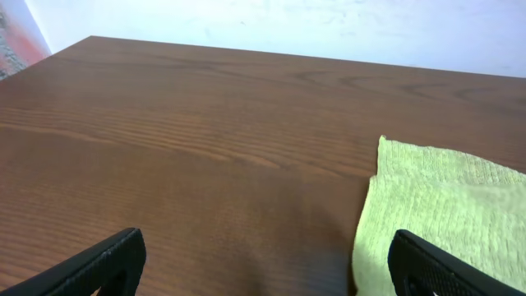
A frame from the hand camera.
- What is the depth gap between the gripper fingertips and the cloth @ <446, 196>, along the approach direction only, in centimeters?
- The approach depth from the fingertips to the cloth @ <446, 196> is about 17cm.
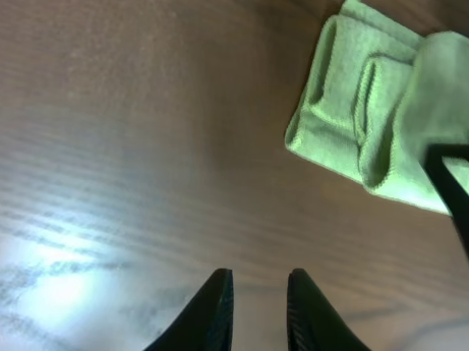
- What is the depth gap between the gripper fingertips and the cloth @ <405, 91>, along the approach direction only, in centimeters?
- The approach depth from the fingertips to the cloth @ <405, 91> is about 16cm.
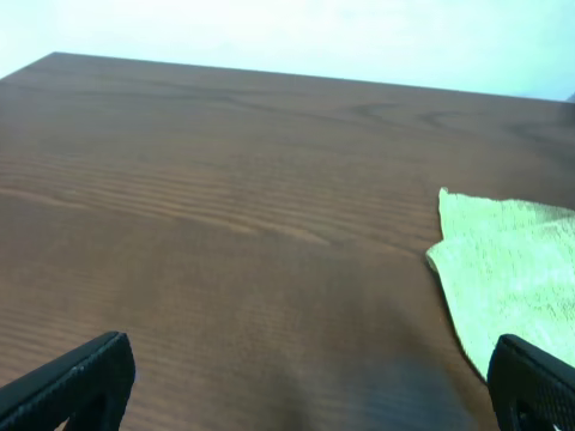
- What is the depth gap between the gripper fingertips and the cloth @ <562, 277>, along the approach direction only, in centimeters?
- The approach depth from the fingertips to the cloth @ <562, 277> is about 18cm.
